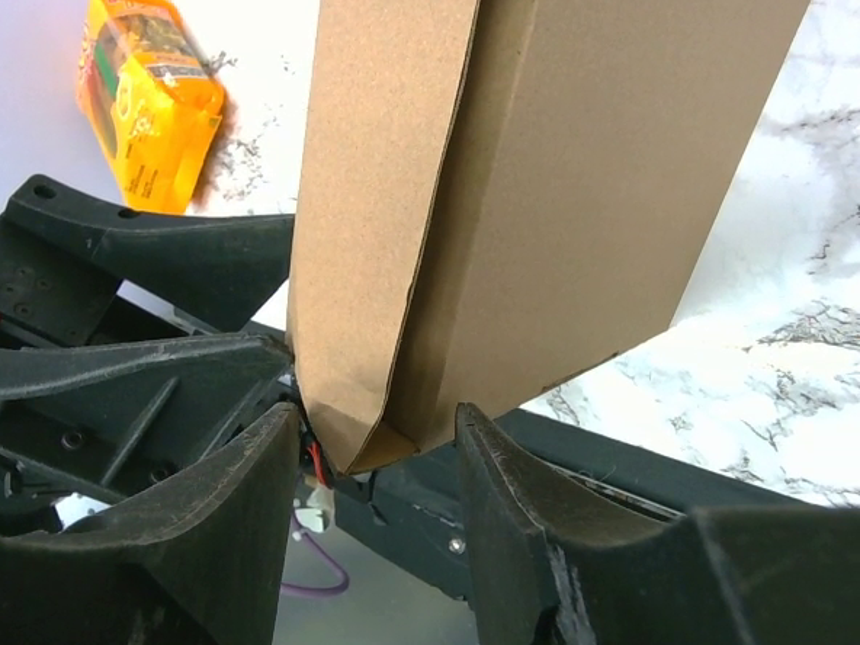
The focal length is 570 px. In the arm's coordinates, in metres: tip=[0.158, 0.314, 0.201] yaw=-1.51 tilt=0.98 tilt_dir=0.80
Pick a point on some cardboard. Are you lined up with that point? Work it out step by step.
Cardboard: at (555, 179)
Going straight down, the gripper lands at: (657, 324)
Error right in the picture ≈ 0.032 m (measured in the arm's xy plane; from this camera angle, the point appears left of the landing spot)
Error up in the picture ≈ 0.060 m
Picture right, in the arm's axes = (cos(yaw), sin(yaw)) = (cos(-1.51), sin(-1.51)) = (0.061, -0.998)
Picture up, in the arm's axes = (-sin(yaw), cos(yaw)) = (0.998, 0.061)
Move = error right × picture right + error up × picture up = 0.032 × (0.061, -0.998) + 0.060 × (0.998, 0.061) = (0.062, -0.028) m
Goal = tip + move = (0.158, 0.314) + (0.062, -0.028) = (0.220, 0.286) m
Length of the move = √(0.062² + (-0.028)²) = 0.068 m
Lined up (within 0.02 m)? 0.068 ≥ 0.02, so no
